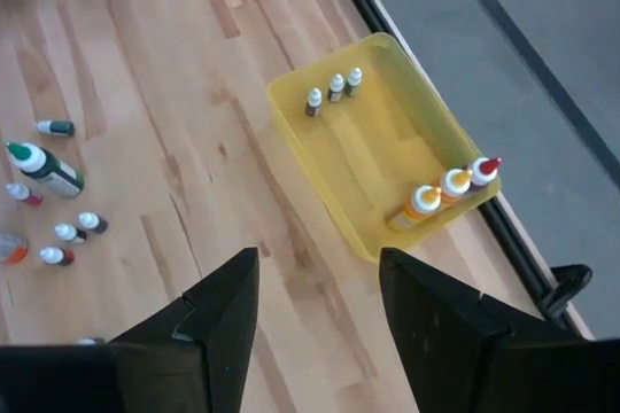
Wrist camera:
<question>Could you tell me whether the green-labelled bottle at column 39, row 165 would fit into a gap 1 centimetre wide? (Y/N)</question>
<answer>N</answer>
<question>Determine the distance from the translucent yellow tray at column 384, row 139 to the white cap at column 315, row 95. [centimetres]</question>
<answer>11.4 centimetres</answer>
<question>depth check: the green-labelled bottle at column 39, row 165 vs the translucent yellow tray at column 384, row 139, which is farther</question>
<answer>the translucent yellow tray</answer>
